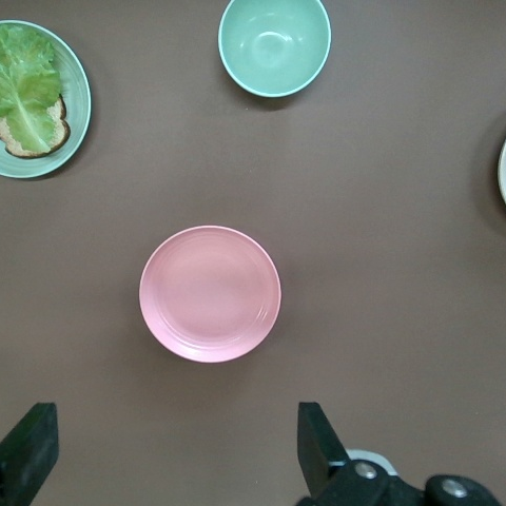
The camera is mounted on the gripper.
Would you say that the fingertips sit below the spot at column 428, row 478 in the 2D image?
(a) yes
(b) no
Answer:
b
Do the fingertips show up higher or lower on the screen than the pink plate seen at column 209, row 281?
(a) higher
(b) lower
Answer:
b
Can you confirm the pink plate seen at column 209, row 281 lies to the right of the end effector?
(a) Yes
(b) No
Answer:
a
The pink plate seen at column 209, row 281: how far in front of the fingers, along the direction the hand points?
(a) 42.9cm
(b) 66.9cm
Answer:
a
